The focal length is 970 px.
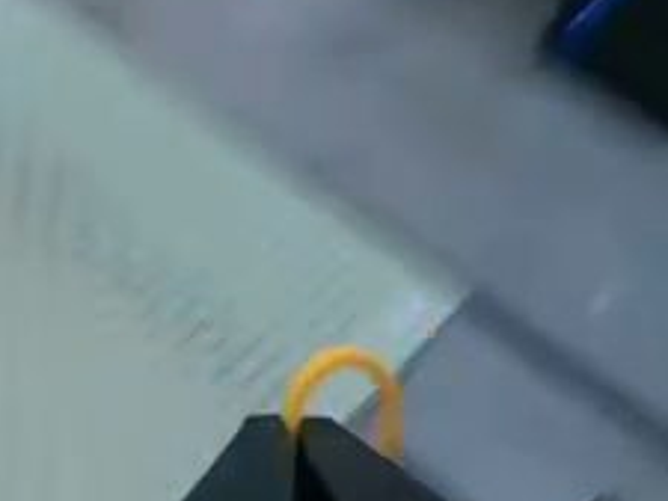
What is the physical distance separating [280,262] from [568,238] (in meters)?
2.023

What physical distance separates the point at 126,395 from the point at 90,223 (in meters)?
0.075

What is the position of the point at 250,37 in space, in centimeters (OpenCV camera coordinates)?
(-21.7, -53.7, 245.4)

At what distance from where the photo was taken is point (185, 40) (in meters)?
2.356

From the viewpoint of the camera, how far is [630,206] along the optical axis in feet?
8.126

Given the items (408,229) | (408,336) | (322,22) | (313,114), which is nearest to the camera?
(408,336)

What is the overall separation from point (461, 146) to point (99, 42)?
206.4 centimetres

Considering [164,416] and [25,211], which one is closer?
[164,416]

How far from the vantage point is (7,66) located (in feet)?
1.236

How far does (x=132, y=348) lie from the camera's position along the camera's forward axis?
11.64 inches

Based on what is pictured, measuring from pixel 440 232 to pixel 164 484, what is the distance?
1.902 meters

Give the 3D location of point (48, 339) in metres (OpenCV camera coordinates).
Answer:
(-0.087, 0.027, 0.286)

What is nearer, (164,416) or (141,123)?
(164,416)

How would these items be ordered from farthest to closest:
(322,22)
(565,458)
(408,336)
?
1. (322,22)
2. (565,458)
3. (408,336)

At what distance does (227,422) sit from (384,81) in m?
2.290

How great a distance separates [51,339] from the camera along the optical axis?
287 millimetres

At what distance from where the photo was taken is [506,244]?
219.7 centimetres

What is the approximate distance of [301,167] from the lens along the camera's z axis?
2.138 metres

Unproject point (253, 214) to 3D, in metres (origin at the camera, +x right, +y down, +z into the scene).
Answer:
(-0.031, -0.013, 0.362)

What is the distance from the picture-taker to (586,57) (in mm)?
2842

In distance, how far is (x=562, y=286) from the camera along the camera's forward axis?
7.082 ft

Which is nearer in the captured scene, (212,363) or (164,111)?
(212,363)

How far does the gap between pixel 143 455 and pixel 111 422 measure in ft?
0.046
